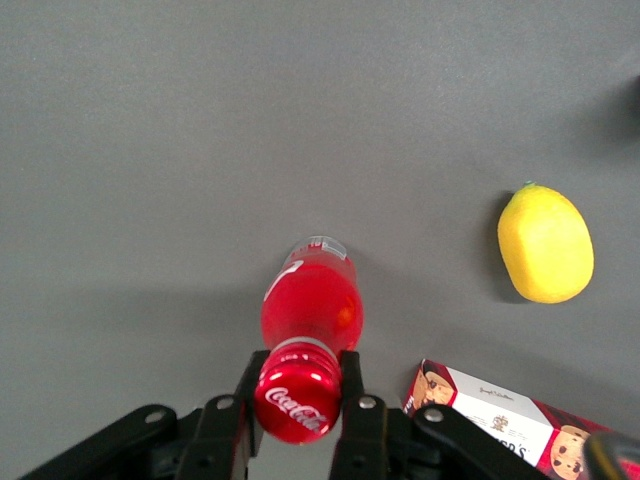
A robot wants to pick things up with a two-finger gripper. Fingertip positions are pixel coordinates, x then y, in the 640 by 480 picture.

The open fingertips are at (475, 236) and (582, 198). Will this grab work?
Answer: Yes

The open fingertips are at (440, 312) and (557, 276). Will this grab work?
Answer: No

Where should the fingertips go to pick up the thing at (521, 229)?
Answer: [[475, 264], [595, 224]]

